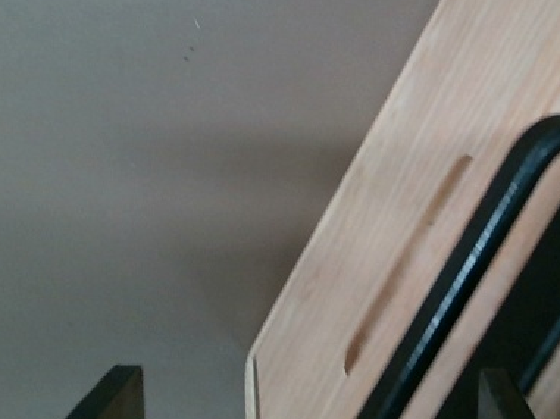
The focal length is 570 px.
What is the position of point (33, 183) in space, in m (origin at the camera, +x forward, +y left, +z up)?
(0.399, 0.162, 0.019)

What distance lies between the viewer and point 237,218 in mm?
422

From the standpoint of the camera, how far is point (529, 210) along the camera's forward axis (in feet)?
0.613

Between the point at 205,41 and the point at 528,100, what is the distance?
22.6cm

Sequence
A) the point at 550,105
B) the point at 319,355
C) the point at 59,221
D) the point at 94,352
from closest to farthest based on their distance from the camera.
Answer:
1. the point at 550,105
2. the point at 319,355
3. the point at 59,221
4. the point at 94,352

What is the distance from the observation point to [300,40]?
14.97 inches

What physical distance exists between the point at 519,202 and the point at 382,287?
147 mm

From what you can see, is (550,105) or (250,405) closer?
(550,105)

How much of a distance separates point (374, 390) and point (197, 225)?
0.266 m

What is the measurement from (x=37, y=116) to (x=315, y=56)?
185mm

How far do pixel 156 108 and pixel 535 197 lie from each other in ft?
0.890

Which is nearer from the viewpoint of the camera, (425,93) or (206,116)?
(425,93)

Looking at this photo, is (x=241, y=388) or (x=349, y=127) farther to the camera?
(x=241, y=388)

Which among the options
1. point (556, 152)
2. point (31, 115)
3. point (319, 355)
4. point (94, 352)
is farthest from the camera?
point (94, 352)

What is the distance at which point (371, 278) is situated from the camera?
30.3 cm

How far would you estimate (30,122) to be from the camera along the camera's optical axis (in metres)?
0.384

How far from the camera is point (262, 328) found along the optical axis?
45.9cm

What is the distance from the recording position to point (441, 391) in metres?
0.196

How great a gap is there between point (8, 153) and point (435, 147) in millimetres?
275

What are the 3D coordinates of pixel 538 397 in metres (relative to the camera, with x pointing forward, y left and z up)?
(0.157, -0.073, -0.053)

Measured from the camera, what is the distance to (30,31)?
0.364 meters

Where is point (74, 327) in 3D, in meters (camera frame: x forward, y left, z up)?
(0.441, 0.147, -0.084)

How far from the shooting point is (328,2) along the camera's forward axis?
37.2 centimetres
